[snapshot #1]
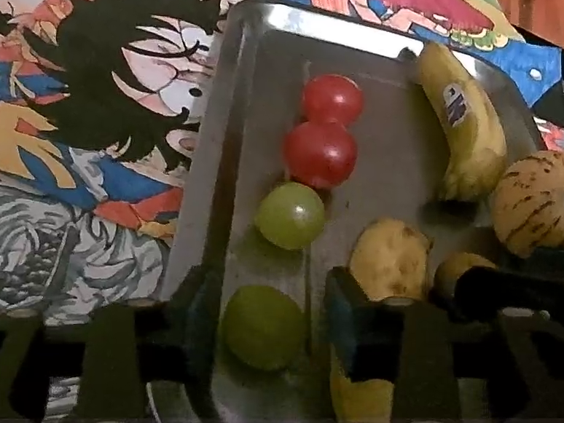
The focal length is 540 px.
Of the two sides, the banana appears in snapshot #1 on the right.
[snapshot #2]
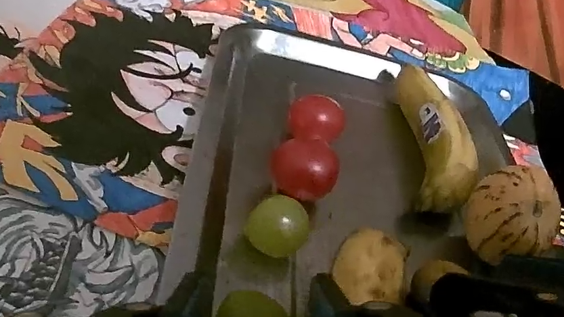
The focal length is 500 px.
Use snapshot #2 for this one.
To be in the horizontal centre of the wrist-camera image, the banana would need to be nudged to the left.
